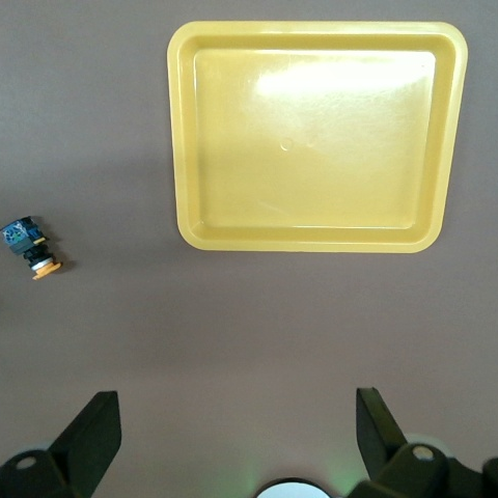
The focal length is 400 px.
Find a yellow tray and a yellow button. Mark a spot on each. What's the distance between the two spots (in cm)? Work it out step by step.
Yellow tray: pixel (309, 242), depth ~ 51.0 cm
Yellow button: pixel (29, 250), depth ~ 52.4 cm
Difference across the image ~ 36.6 cm
Depth difference = 52.4 - 51.0 = 1.4 cm
Straight-line distance = sqrt(difference across the image**2 + depth difference**2) = sqrt(36.6**2 + 1.4**2) = 36.6 cm
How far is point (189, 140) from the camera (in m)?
0.485
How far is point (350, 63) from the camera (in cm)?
46.4
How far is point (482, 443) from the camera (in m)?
0.635
